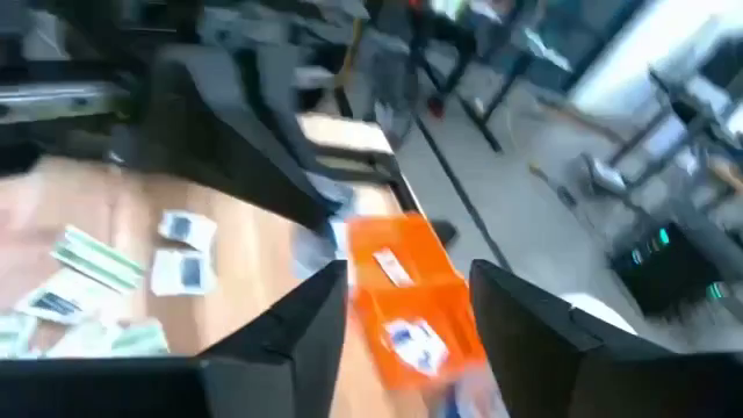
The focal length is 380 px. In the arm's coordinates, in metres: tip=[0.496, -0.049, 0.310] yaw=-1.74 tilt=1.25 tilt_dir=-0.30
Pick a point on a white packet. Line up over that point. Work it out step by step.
White packet: at (73, 296)
Where the gripper would land: below the picture
Error right in the picture ≈ -0.200 m
Error up in the picture ≈ 0.136 m
Picture right, in the arm's axes = (cos(yaw), sin(yaw)) = (cos(-1.74), sin(-1.74)) = (-0.168, -0.986)
Picture up, in the arm's axes = (-sin(yaw), cos(yaw)) = (0.986, -0.168)
Move = error right × picture right + error up × picture up = -0.200 × (-0.168, -0.986) + 0.136 × (0.986, -0.168) = (0.168, 0.174) m
Goal = tip + move = (0.496, -0.049) + (0.168, 0.174) = (0.664, 0.125) m
Distance to move = √(0.168² + 0.174²) = 0.242 m
Lined up already (within 0.02 m)? 0.242 ≥ 0.02, so no
